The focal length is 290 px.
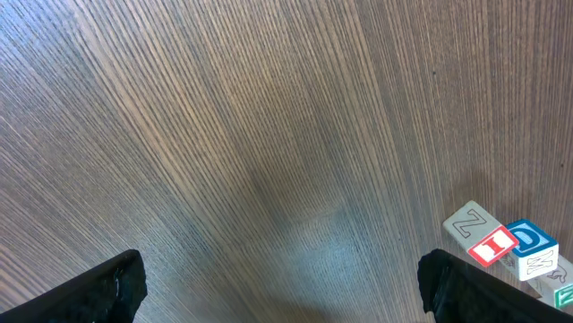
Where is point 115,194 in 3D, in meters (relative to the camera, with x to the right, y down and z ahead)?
(-0.109, 0.020, 0.181)

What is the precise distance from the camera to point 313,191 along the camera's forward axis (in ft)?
0.66

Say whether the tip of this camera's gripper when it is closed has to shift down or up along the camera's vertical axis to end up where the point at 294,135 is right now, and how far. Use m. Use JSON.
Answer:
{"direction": "up", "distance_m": 0.050}

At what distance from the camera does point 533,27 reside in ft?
0.55

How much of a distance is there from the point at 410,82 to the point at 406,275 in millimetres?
170

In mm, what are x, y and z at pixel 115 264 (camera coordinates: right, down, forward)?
(-49, 29, 81)

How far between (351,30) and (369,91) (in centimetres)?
3.6

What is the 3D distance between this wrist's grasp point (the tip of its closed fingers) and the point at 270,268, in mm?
142

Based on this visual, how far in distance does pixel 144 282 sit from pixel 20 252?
0.531ft

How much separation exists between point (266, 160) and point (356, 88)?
0.229 feet

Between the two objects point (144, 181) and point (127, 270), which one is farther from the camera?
point (144, 181)

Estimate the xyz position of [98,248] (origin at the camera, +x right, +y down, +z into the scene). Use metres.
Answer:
(-0.131, 0.059, 0.198)

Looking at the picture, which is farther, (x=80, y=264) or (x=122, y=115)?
(x=80, y=264)

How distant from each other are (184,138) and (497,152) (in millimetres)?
212

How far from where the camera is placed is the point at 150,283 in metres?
0.22

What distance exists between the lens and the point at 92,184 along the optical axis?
176mm

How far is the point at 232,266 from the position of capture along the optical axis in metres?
0.22

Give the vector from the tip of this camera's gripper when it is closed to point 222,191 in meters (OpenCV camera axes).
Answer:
(-0.042, -0.015, 0.095)

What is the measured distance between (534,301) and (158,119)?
171 millimetres

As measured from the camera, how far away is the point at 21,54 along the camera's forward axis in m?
0.14

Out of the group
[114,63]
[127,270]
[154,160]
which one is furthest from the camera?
[154,160]

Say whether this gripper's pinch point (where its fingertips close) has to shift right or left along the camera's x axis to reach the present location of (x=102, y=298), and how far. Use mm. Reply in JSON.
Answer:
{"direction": "left", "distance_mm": 47}

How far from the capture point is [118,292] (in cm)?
8.1

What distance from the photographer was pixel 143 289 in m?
0.10

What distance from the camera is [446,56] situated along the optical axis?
16.8 centimetres

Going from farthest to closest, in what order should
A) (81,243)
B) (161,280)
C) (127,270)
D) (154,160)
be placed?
(161,280), (81,243), (154,160), (127,270)

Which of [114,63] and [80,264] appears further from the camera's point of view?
[80,264]
